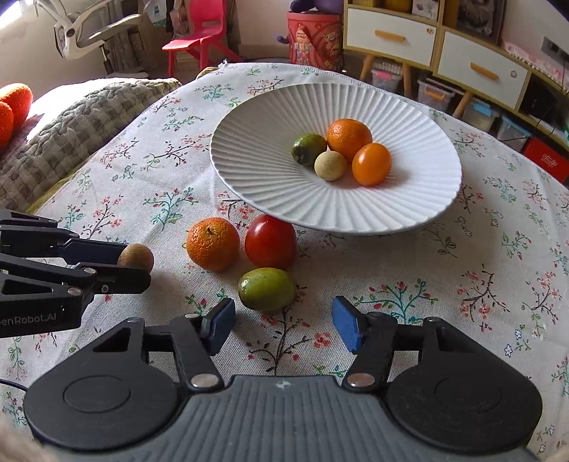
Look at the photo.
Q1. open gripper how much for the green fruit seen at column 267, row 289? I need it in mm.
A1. 33 mm

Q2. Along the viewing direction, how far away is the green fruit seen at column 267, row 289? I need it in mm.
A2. 148 mm

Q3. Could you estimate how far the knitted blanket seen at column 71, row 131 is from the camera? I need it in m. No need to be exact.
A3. 0.27 m

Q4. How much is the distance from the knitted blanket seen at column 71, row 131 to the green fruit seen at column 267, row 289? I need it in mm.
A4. 376 mm

